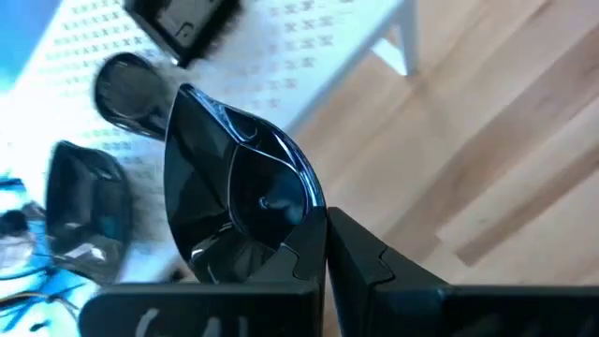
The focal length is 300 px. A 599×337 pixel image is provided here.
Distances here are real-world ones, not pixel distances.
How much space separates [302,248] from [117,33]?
247 mm

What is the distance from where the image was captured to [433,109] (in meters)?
0.295

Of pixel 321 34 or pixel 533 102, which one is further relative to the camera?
pixel 533 102

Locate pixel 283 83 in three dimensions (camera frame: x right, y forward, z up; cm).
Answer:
(-1.1, 18.1, 5.2)

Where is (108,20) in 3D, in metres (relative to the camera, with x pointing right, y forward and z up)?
(-0.151, 0.234, 0.118)

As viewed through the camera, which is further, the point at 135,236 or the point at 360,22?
the point at 135,236

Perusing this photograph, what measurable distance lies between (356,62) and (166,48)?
4.83 inches

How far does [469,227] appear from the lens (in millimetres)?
285

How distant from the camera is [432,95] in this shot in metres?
0.294

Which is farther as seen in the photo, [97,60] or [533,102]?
[533,102]

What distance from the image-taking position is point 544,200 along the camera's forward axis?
10.39 inches

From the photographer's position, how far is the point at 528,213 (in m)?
0.268

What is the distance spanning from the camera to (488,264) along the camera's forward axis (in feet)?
0.918

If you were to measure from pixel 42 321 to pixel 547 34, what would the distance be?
2.535 m

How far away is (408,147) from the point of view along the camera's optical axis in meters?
0.303

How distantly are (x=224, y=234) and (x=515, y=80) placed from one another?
0.941 ft

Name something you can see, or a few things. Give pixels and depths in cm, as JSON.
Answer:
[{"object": "teardrop plate", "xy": [239, 191], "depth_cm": 12.5}]

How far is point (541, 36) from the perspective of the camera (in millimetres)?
263
